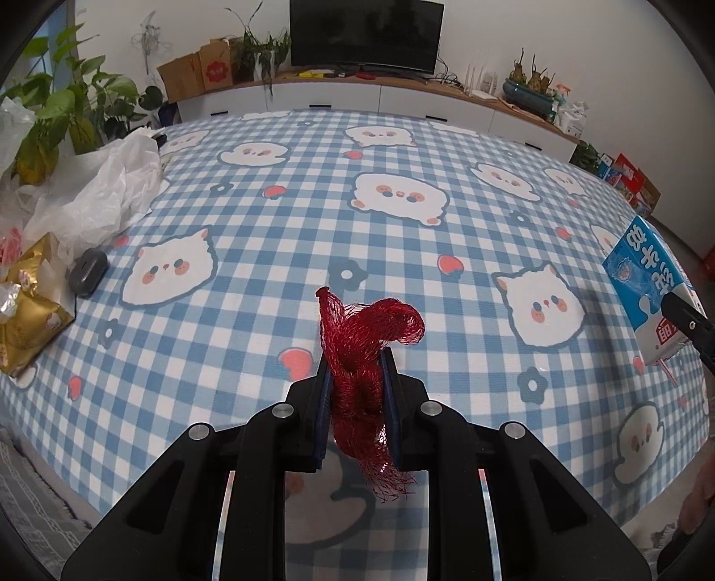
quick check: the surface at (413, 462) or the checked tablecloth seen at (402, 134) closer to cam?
the surface at (413, 462)
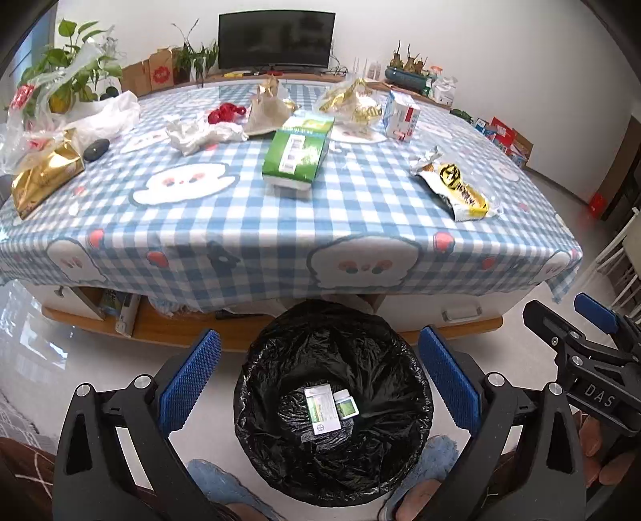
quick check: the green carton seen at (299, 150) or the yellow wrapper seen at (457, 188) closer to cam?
the green carton
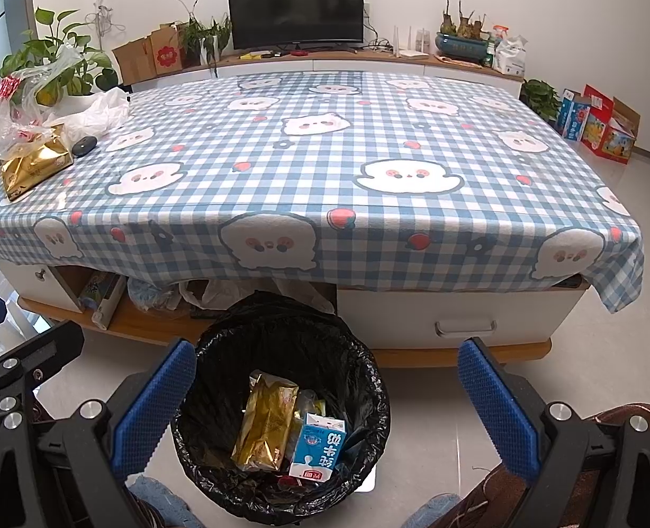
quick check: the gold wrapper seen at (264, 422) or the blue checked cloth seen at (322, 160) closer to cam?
the blue checked cloth
